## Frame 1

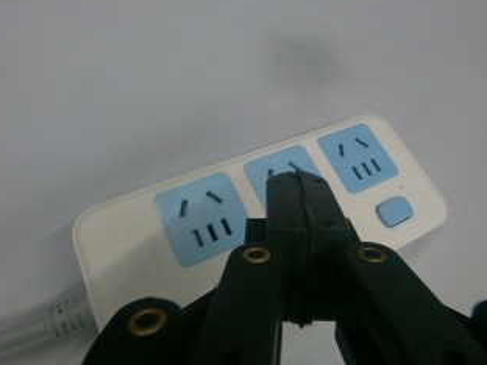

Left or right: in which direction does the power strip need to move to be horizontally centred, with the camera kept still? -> Right.
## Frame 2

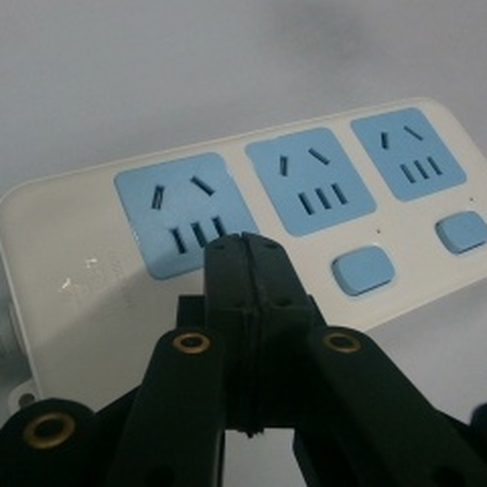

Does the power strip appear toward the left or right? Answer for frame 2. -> Right.
